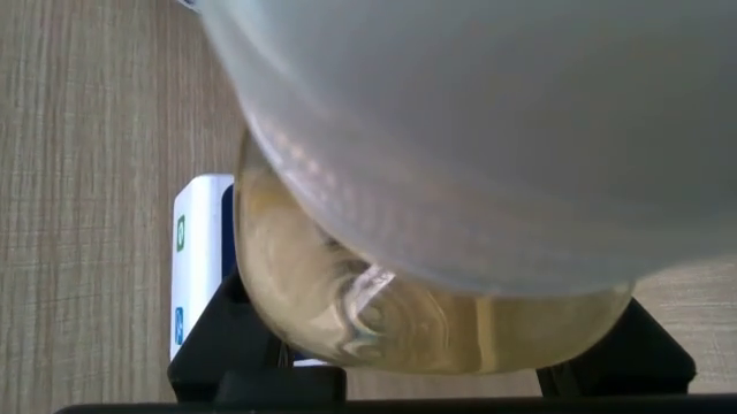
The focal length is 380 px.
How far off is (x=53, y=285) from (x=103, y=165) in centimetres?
5.9

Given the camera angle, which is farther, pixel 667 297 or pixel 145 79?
pixel 667 297

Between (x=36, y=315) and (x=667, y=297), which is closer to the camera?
(x=36, y=315)

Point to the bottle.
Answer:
(461, 230)

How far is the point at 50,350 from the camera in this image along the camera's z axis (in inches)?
6.12

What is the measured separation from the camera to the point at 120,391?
0.542 feet

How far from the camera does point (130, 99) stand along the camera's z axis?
0.196 meters

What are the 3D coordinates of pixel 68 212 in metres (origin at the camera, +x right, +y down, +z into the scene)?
(-0.135, 0.003, 0.170)

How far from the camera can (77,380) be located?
158 millimetres

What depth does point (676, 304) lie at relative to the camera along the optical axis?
0.263 m

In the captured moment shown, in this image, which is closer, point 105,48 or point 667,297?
point 105,48

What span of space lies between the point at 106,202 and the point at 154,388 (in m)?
0.090

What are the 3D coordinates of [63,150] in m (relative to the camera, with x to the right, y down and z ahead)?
(-0.141, -0.026, 0.174)

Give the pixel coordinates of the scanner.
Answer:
[198,265]

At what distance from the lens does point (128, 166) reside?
0.188 meters

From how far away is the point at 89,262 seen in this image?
0.170 meters

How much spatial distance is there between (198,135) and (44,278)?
0.323 ft

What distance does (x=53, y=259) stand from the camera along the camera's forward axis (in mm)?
163

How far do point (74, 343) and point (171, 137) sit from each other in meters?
0.107
